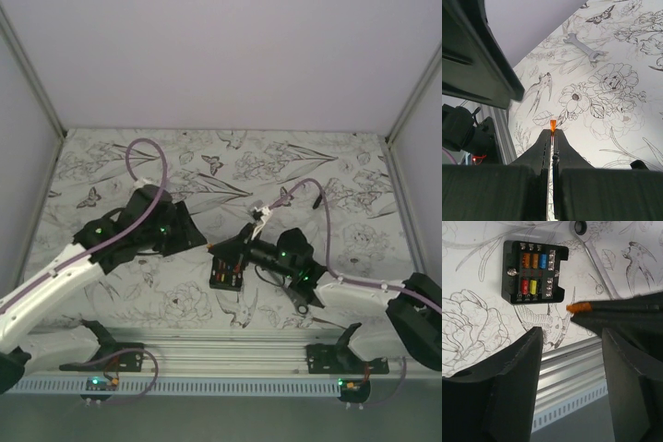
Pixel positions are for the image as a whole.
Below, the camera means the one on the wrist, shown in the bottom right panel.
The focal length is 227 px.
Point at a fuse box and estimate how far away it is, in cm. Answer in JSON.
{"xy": [534, 272], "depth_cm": 32.1}
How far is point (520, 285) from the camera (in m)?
0.311
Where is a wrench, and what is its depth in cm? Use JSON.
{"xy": [595, 262], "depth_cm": 40.7}
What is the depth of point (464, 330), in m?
0.308
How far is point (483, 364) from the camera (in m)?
0.085
